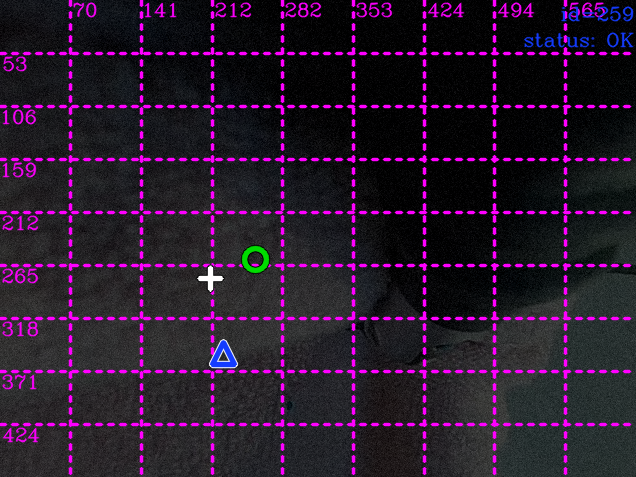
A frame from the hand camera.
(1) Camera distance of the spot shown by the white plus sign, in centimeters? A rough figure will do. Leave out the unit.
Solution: 7
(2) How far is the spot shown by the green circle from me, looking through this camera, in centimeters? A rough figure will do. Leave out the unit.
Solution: 8
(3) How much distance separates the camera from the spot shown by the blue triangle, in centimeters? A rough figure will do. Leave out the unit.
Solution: 8
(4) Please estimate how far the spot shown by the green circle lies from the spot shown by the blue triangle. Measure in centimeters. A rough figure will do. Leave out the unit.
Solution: 2
